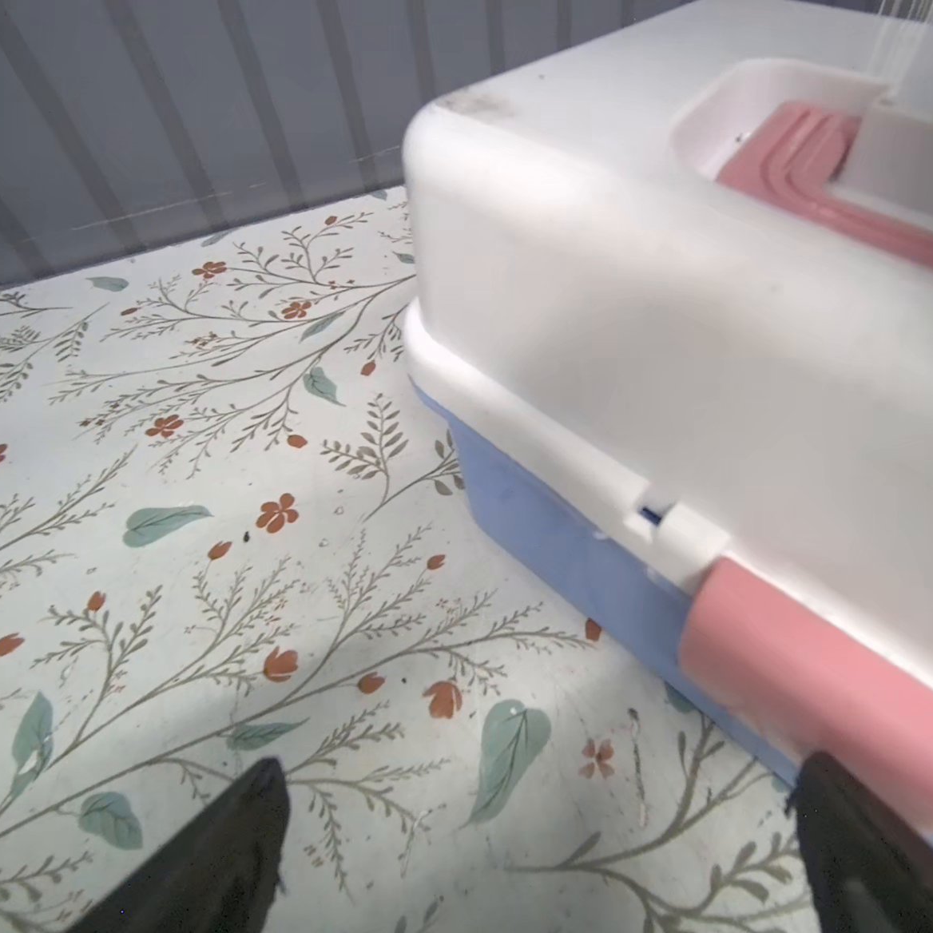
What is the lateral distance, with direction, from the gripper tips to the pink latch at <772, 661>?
Right: 3.9 cm
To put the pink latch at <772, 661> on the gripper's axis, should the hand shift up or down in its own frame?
Up
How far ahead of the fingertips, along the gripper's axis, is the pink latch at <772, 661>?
About 0.6 cm
